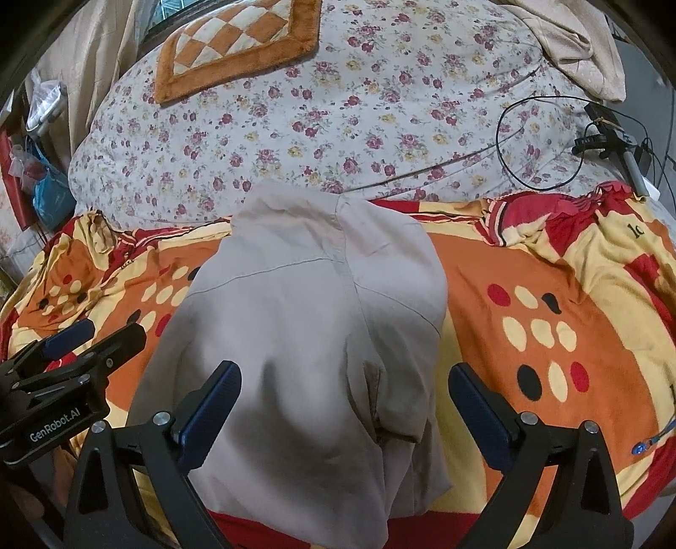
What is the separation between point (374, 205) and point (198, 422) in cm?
21.5

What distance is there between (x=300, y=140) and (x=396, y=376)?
0.429 meters

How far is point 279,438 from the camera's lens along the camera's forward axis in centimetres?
11.6

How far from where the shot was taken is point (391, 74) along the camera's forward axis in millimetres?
360

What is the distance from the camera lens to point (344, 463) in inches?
4.36

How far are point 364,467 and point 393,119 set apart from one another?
487 millimetres

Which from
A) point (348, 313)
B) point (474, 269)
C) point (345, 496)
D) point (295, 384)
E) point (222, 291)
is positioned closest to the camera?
point (345, 496)

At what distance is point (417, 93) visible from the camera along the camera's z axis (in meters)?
0.374

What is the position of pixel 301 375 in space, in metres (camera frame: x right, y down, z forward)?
(-0.023, 0.048, 0.138)

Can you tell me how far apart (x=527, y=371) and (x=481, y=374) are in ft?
0.154

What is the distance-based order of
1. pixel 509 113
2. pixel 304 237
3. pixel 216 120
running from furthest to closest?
1. pixel 216 120
2. pixel 509 113
3. pixel 304 237

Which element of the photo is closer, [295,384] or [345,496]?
[345,496]

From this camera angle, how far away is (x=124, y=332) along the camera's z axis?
0.112 metres

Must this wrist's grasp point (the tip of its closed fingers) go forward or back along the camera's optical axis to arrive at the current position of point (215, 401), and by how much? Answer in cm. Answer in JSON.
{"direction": "back", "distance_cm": 5.0}

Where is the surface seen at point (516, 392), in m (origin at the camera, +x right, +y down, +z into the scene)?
(0.143, 0.086, 0.168)

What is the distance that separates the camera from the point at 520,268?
0.282 meters

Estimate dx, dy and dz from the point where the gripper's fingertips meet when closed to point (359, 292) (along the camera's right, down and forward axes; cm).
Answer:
(1.0, -3.4, 4.1)

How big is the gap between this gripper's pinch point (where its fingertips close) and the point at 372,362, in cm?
1.5

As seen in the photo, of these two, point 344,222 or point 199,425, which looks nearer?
point 199,425

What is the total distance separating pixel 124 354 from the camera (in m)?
0.105

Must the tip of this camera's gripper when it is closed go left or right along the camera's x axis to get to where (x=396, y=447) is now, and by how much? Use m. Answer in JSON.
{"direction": "right", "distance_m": 0.027}

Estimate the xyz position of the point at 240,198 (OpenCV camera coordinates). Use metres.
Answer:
(-0.196, -0.171, 0.447)

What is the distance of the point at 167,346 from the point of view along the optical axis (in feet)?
0.555

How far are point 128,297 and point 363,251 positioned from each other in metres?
0.385

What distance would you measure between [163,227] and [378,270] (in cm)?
54.7

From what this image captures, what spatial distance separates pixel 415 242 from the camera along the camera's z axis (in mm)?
206

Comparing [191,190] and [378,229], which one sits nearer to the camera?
[378,229]
